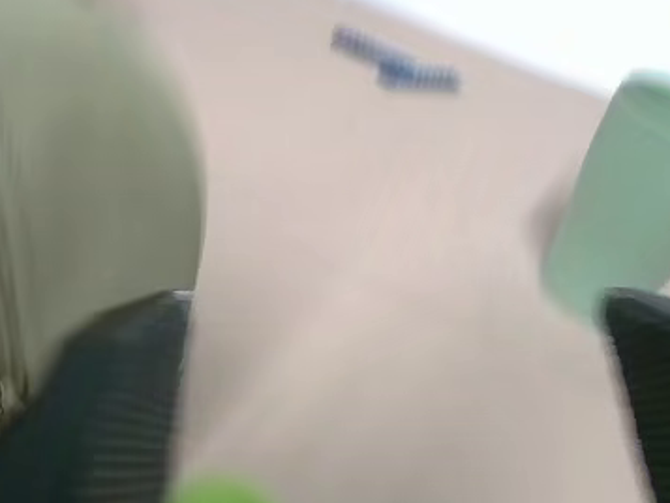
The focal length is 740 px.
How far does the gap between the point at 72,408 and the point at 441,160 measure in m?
0.383

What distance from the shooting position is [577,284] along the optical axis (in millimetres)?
348

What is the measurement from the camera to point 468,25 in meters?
0.639

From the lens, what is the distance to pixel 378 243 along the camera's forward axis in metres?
0.344

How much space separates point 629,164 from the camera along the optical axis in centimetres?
31.5

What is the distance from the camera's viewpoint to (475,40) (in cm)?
64.1

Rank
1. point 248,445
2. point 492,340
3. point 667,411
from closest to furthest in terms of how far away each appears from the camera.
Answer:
point 667,411 < point 248,445 < point 492,340

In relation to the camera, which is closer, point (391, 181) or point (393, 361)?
point (393, 361)

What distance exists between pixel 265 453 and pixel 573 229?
0.624 ft

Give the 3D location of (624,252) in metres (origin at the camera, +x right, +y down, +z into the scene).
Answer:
(0.128, 0.000, 0.330)

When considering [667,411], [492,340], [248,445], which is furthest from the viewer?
[492,340]

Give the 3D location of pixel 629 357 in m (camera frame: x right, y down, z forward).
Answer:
(0.038, 0.014, 0.096)

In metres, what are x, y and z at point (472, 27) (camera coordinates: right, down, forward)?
(0.119, -0.194, 0.639)

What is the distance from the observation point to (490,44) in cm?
64.1

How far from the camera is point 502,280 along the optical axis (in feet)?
1.139

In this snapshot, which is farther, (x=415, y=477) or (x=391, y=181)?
(x=391, y=181)

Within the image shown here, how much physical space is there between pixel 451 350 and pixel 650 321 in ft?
0.675

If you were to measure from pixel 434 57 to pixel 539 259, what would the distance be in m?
0.260

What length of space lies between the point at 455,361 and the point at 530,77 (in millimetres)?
385

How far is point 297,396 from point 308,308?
0.048m

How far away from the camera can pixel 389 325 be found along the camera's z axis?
0.972ft

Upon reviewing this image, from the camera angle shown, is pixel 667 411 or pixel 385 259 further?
pixel 385 259

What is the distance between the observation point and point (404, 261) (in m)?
0.337
